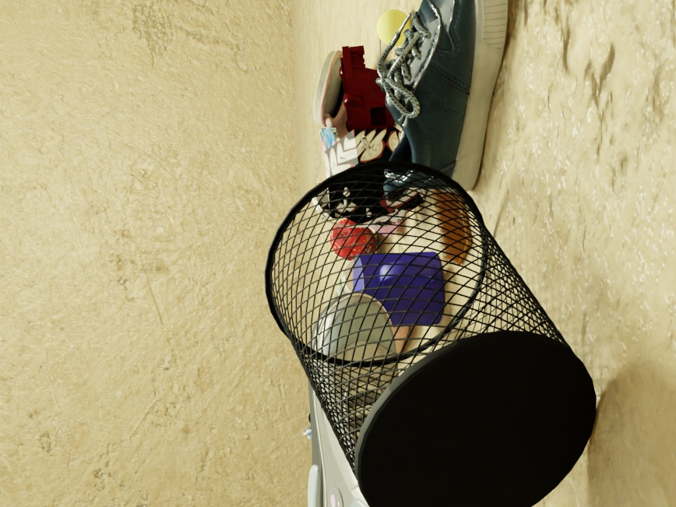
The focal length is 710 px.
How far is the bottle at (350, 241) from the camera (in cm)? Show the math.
Edge pixels: (329, 240), (376, 240)
Physical span ≈ 7.0 cm
Span in the image = 376 - 329 = 47 px
Depth = focal length * physical span / span in the image = 710 * 7.0 / 47 = 105.7 cm
